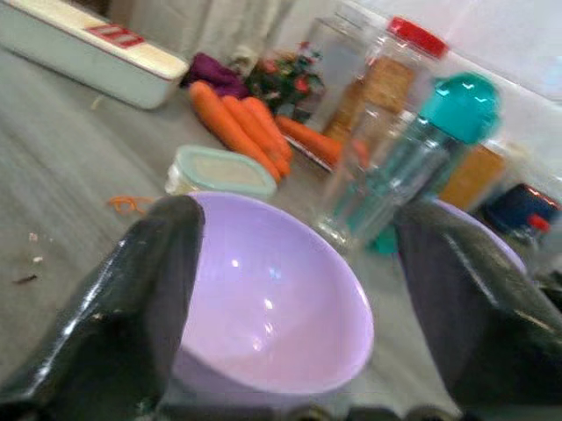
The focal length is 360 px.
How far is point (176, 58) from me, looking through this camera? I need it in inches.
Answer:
~17.6 inches
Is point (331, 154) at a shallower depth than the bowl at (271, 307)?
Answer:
No
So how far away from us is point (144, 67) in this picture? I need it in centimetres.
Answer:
~40.8 centimetres
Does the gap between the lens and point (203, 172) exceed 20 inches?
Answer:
No
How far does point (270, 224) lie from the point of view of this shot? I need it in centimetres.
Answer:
~24.8 centimetres
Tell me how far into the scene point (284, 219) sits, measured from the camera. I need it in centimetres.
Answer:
~24.8 centimetres
